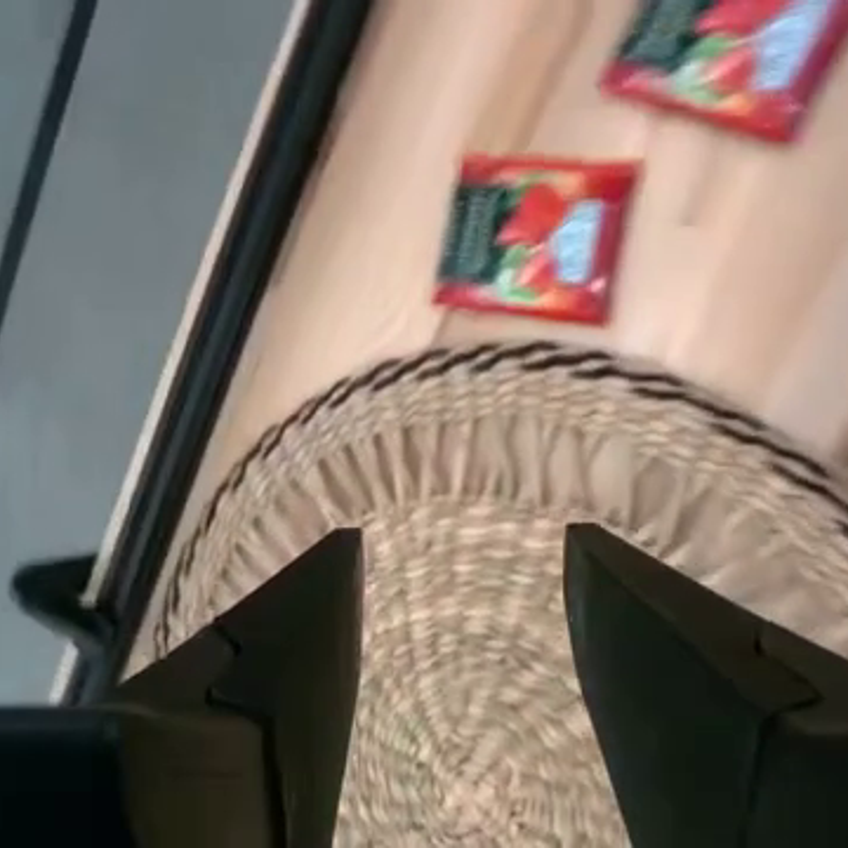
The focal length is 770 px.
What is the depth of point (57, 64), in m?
1.74
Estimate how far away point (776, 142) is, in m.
0.27
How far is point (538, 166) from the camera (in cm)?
30.9
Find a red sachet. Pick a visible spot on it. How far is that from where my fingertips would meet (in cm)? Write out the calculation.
Where the fingertips would meet: at (469, 564), depth ≈ 11.0 cm
Red sachet: at (538, 208), depth ≈ 30.6 cm
Ahead = object depth - fingertip depth = 30.6 - 11.0 = 19.6 cm
Right of the fingertips ≈ 4.6 cm
Down from the fingertips ≈ -10.8 cm
Straight-line distance = √(ahead² + right² + down²) = √(19.6² + 4.6² + (-10.8)²) = 22.8 cm
